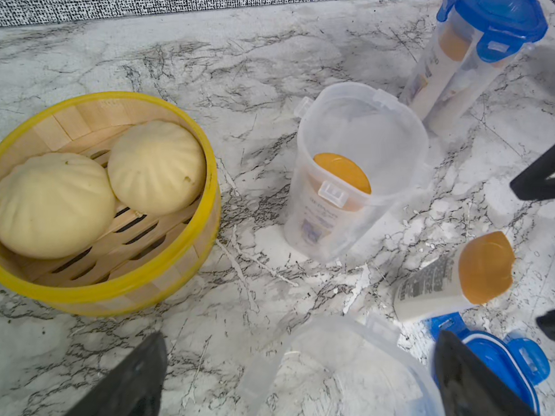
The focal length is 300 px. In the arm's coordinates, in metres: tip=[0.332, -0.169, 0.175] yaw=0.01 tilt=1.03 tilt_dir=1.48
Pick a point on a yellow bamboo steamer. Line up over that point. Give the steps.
Yellow bamboo steamer: pixel (137, 233)
Spot straight below the gripper: (260, 361)
Offset right in the picture ≈ -0.103 m
Offset up in the picture ≈ 0.081 m
Picture right, in the arm's axes = (cos(yaw), sin(yaw)) = (cos(0.01), sin(0.01)) = (1.000, 0.010)
Picture up, in the arm's axes = (-sin(yaw), cos(yaw)) = (-0.010, 1.000)
Move = offset right · picture right + offset up · picture up = -0.103 · (1.000, 0.010) + 0.081 · (-0.010, 1.000) = (-0.104, 0.080) m
New position = tip + move = (0.332, -0.169) + (-0.104, 0.080) = (0.228, -0.089) m
Distance to move = √((-0.104)² + 0.080²) = 0.131 m
Lined up before moving (within 0.02 m)? 0.131 ≥ 0.02, so no
